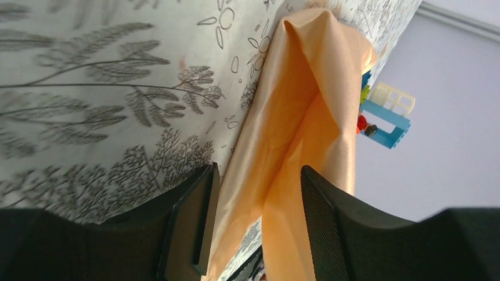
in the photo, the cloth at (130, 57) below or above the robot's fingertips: above
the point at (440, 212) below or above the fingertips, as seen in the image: below
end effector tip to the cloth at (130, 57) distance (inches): 3.6
